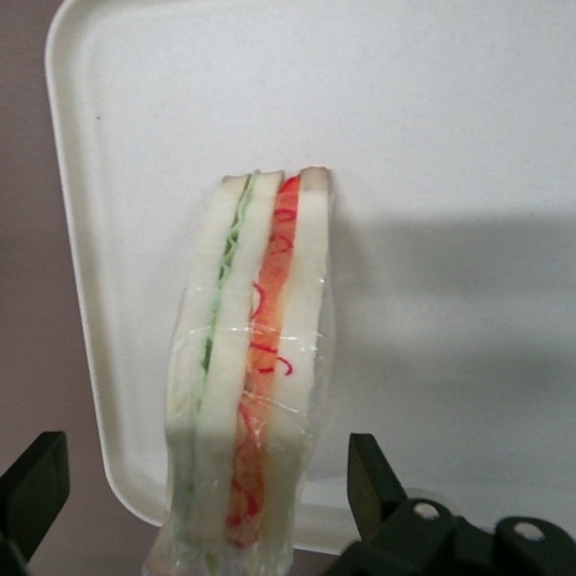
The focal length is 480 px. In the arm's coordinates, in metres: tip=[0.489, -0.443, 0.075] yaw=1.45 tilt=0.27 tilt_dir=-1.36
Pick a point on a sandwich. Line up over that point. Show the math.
Sandwich: pixel (250, 379)
Spot straight below the gripper: (212, 439)
Error right in the picture ≈ 0.014 m
Error up in the picture ≈ 0.025 m
Picture right, in the arm's axes = (cos(yaw), sin(yaw)) = (cos(1.45), sin(1.45)) = (0.121, 0.993)
Picture up, in the arm's axes = (-sin(yaw), cos(yaw)) = (-0.993, 0.121)
Move = error right · picture right + error up · picture up = 0.014 · (0.121, 0.993) + 0.025 · (-0.993, 0.121) = (-0.023, 0.017) m
New position = tip + move = (0.489, -0.443) + (-0.023, 0.017) = (0.466, -0.426) m
Distance to move = √((-0.023)² + 0.017²) = 0.029 m
Lined up before the move (within 0.02 m)? 0.029 ≥ 0.02, so no
